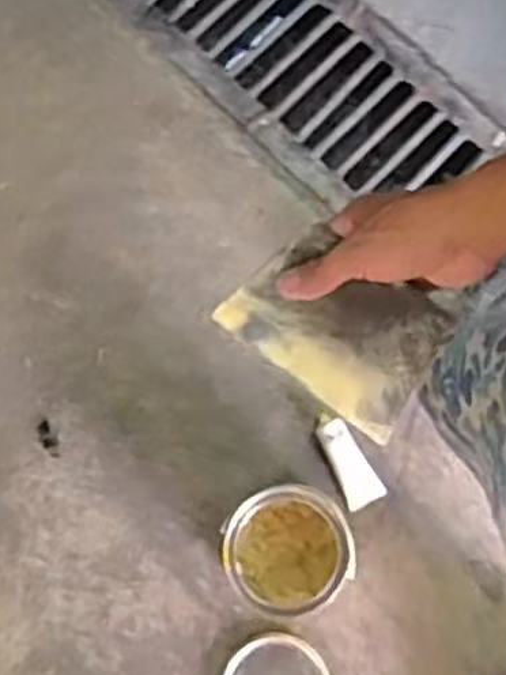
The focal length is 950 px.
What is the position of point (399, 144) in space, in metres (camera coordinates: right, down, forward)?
(0.246, -0.324, 1.571)

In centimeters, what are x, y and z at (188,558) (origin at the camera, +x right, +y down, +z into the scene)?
(-9.1, 31.2, 137.1)

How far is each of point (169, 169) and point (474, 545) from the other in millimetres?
737

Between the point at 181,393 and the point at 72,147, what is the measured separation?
1.427 ft

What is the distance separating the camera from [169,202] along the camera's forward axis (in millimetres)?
1489

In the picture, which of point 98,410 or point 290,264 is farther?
point 98,410

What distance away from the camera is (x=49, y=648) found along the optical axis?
4.408 feet

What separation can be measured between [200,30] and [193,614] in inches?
37.26

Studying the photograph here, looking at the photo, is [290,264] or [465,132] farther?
[465,132]

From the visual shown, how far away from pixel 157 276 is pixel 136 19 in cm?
47.3

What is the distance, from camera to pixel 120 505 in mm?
1392

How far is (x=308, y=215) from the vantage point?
1.511m

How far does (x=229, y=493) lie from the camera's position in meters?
1.382

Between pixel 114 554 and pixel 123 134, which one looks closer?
pixel 114 554

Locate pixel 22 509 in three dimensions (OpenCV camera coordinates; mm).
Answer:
(-331, 246, 1401)

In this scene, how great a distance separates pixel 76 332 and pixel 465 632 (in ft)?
2.358

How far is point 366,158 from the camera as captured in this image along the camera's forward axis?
5.175 feet

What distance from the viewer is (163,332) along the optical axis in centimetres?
146.0

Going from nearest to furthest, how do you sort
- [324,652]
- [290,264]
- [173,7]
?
[290,264]
[324,652]
[173,7]

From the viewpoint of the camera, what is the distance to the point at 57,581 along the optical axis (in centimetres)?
137.6

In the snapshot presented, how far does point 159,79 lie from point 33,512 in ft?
2.376

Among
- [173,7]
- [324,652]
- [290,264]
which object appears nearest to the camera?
[290,264]

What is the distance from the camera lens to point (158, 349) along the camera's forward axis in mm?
1452
